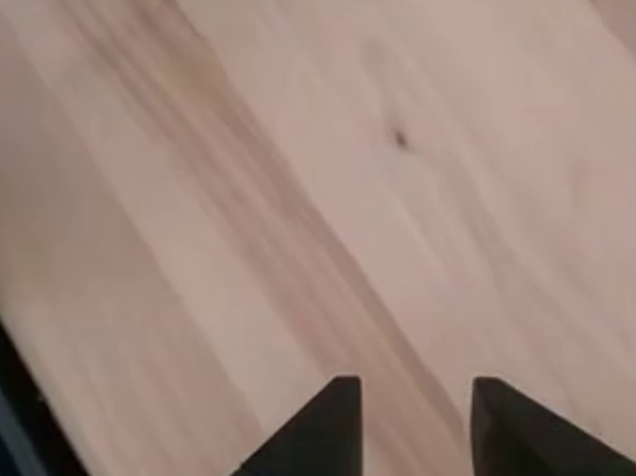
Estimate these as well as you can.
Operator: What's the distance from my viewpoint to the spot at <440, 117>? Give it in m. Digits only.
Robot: 0.202
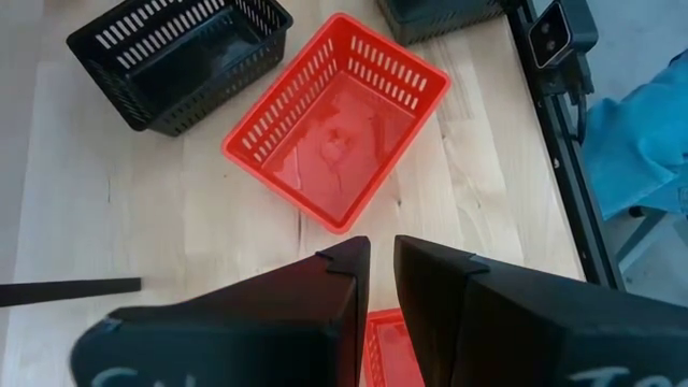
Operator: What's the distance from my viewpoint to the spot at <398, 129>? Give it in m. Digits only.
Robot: 0.302
